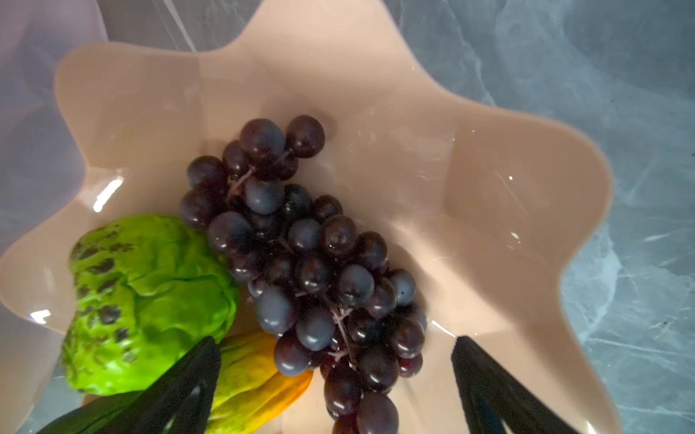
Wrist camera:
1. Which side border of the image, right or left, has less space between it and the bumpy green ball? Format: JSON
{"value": "left"}
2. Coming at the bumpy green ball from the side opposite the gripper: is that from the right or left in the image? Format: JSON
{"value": "left"}
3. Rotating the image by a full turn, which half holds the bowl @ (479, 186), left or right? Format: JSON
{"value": "right"}
